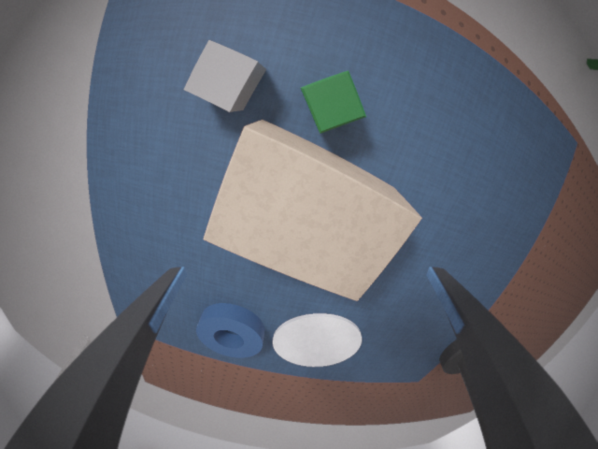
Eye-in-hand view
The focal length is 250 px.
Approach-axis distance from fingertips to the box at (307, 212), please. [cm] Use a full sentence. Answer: In the pointing direction, the distance still to close between the jaws and the box at (307, 212) is 4.5cm.
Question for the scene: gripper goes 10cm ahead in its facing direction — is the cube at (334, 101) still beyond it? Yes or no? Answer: no
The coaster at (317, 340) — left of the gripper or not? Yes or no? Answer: no
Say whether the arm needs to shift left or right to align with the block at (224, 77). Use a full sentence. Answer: For alignment with the block at (224, 77), the direction of travel is left.
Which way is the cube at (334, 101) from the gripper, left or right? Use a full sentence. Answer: In this image, the cube at (334, 101) sits on the gripper's right.
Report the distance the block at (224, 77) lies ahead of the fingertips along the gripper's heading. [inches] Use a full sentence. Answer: The approach-axis offset between the TCP and the block at (224, 77) is 2.6in.
